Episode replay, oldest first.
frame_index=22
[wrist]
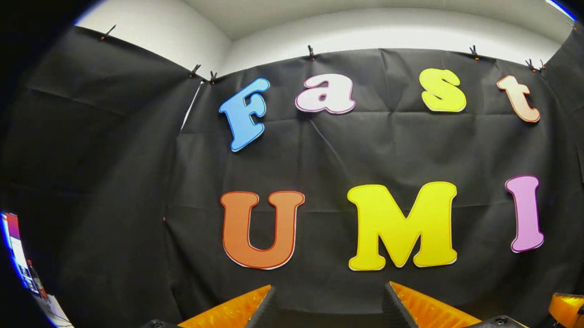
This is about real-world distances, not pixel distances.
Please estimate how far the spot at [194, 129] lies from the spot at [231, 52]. 1206 mm
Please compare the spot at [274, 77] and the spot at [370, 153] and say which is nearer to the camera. the spot at [370, 153]
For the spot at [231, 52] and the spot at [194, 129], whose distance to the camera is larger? the spot at [231, 52]
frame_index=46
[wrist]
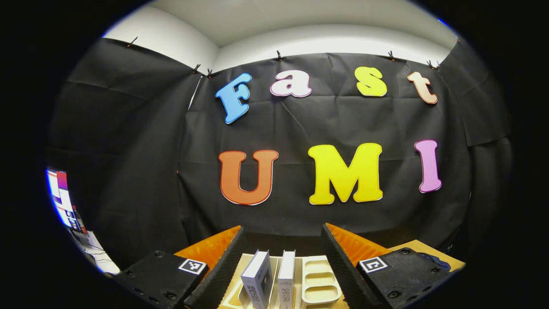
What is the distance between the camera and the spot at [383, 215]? 546 mm
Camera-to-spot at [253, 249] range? 658 mm
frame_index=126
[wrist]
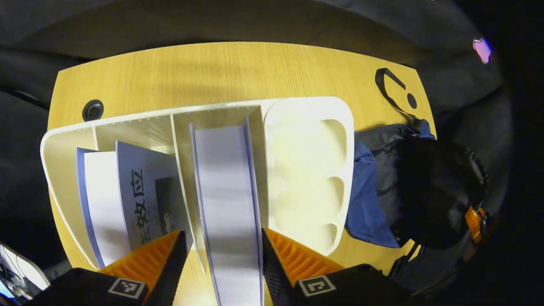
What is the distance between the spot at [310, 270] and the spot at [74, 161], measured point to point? 288 mm
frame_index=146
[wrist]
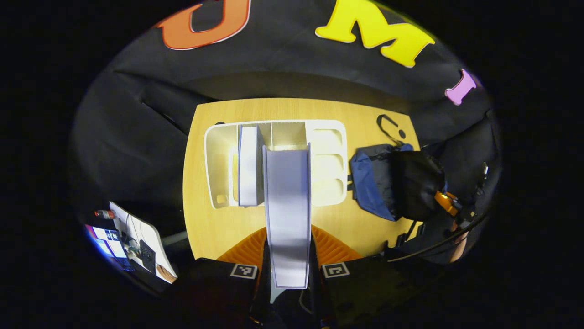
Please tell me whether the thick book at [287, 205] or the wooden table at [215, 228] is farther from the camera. the wooden table
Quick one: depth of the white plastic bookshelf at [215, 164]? 360 mm
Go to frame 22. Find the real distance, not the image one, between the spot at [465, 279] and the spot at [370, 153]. 571 mm
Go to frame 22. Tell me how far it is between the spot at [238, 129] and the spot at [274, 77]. 303 mm
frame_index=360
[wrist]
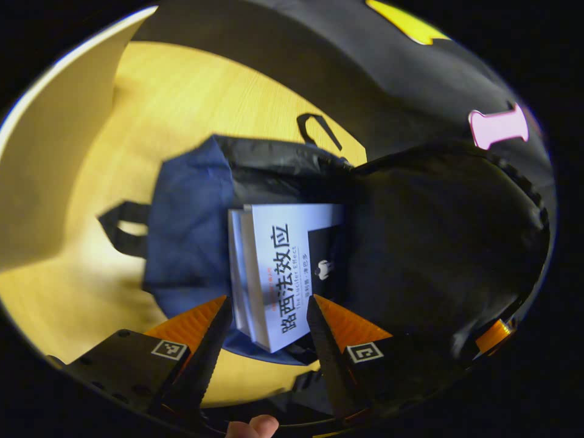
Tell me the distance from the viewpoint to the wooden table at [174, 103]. 185 mm
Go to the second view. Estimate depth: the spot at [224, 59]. 1399 mm
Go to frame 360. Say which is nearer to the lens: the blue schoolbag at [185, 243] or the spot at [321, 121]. the blue schoolbag at [185, 243]
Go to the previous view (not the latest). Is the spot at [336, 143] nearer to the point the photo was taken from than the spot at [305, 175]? no
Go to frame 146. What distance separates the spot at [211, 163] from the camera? 338 mm
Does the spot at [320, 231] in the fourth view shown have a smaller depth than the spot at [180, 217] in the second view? yes
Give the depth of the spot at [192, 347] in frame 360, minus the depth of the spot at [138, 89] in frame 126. -238 mm
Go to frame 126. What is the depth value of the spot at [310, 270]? 88 mm
